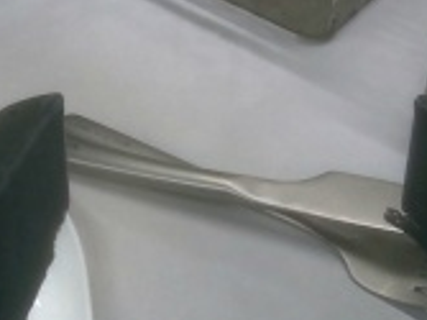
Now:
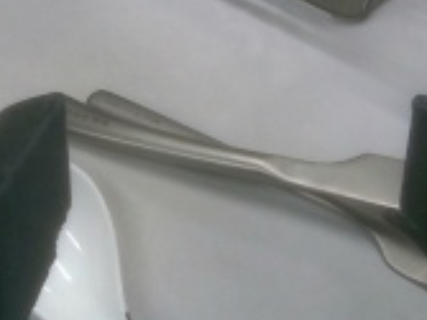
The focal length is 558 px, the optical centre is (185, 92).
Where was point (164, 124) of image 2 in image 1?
[134, 146]
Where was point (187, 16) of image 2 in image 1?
[157, 39]
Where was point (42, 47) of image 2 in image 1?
[12, 72]
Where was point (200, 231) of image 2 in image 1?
[169, 253]
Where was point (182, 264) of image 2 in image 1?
[151, 287]
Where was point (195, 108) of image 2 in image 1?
[164, 130]
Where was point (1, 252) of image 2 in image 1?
on the gripper
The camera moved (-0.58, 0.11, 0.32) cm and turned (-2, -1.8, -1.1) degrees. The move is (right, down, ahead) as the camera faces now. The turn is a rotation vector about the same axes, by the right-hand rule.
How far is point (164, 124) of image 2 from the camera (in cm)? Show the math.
In image 1: (134, 146)
Lens distortion: small
Corrected for the turn = (134, 146) rotated by (2, 1.8, 1.1) degrees = (151, 125)
Parallax in x = 151 − 164 = -13 px
Pixels from centre = 151 − 185 = -34 px
Depth = (focal length × move right − pixels from centre × move ahead) / parallax = (558 × (-0.58) − (-34) × 0.32) / (-13) = (-323.64 − (-10.88)) / (-13) = -312.76 / (-13) = 24.1 cm
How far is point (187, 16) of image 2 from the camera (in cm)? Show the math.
In image 1: (157, 39)
Lens distortion: small
Corrected for the turn = (157, 39) rotated by (2, 1.8, 1.1) degrees = (176, 19)
Parallax in x = 176 − 187 = -11 px
Pixels from centre = 176 − 185 = -9 px
Depth = (focal length × move right − pixels from centre × move ahead) / parallax = (558 × (-0.58) − (-9) × 0.32) / (-11) = (-323.64 − (-2.88)) / (-11) = -320.76 / (-11) = 29.2 cm
